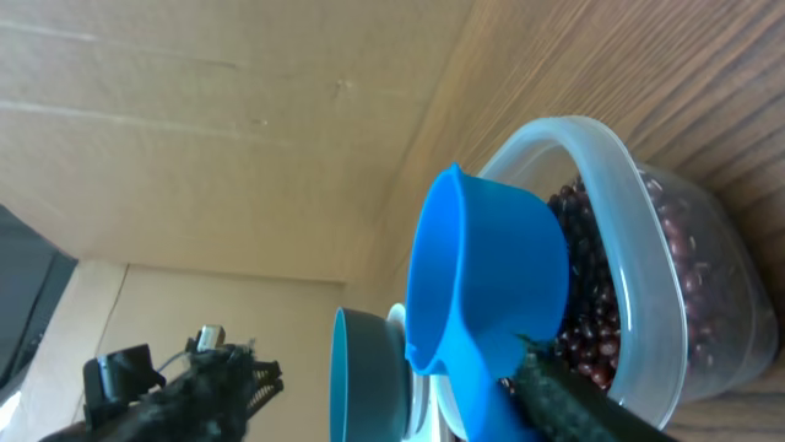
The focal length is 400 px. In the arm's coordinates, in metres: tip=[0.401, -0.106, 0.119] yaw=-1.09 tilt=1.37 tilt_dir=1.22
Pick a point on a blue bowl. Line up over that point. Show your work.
Blue bowl: pixel (369, 367)
Spot straight below the gripper: (699, 368)
Gap right in the image: about -0.288 m
Gap up in the image: about 0.006 m
Image right, in the arm's axes = (cos(yaw), sin(yaw)) = (cos(-1.09), sin(-1.09)) = (0.462, -0.887)
Image up, in the arm's axes = (-sin(yaw), cos(yaw)) = (0.887, 0.462)
Move = gap right * image right + gap up * image up = -0.288 * (0.462, -0.887) + 0.006 * (0.887, 0.462) = (-0.128, 0.258) m
Target = tip + move = (0.401, -0.106) + (-0.128, 0.258) = (0.273, 0.152) m
Distance to move = sqrt((-0.128)^2 + 0.258^2) = 0.288 m
Already lined up (within 0.02 m)? 0.288 >= 0.02, so no
